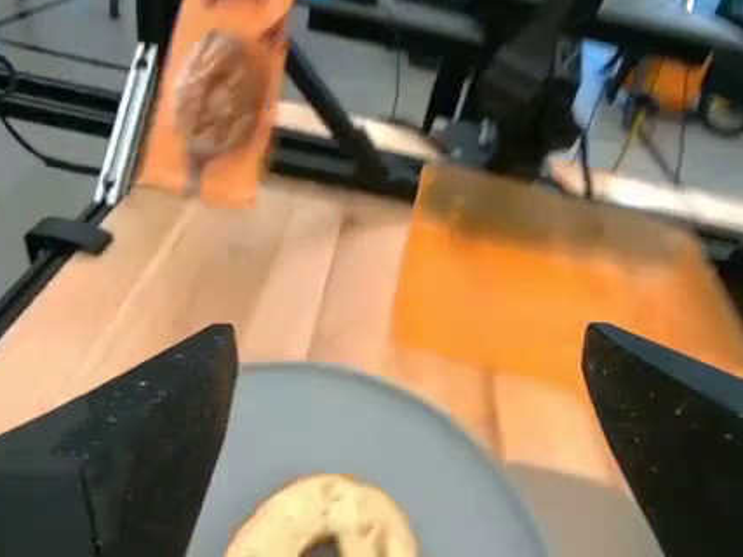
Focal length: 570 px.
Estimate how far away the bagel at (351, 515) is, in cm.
29.1
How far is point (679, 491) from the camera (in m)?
0.080
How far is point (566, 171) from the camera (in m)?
0.646
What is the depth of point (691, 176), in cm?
280.6
